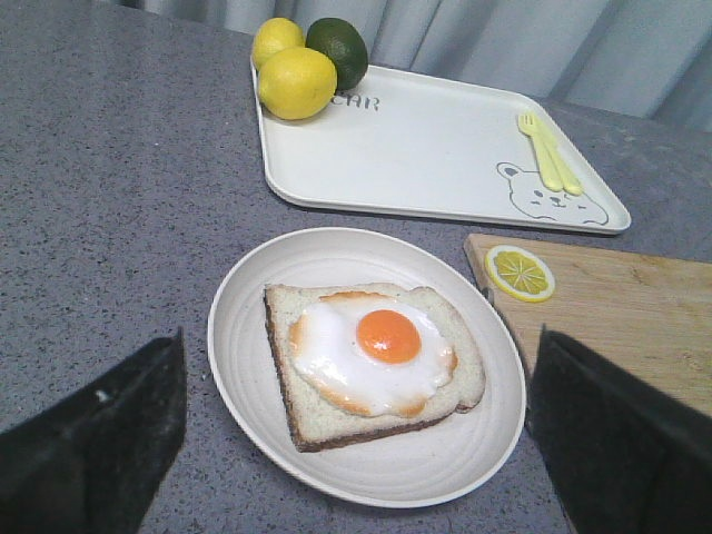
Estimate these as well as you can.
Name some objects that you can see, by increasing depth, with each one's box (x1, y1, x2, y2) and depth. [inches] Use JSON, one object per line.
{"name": "bread slice", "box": [264, 283, 485, 452], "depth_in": 11.5}
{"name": "white round plate", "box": [207, 228, 525, 508], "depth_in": 12.2}
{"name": "fried egg", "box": [290, 291, 457, 417], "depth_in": 12.8}
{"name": "lemon slice", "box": [485, 245, 555, 303], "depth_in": 17.6}
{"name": "wooden cutting board", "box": [465, 234, 712, 416], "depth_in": 18.0}
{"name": "yellow lemon", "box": [258, 48, 337, 120], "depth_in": 19.7}
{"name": "yellow lemon", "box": [251, 18, 305, 70], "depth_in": 21.9}
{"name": "white rectangular tray", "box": [257, 66, 631, 234], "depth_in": 22.5}
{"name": "yellow plastic fork", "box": [517, 112, 563, 192], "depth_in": 23.4}

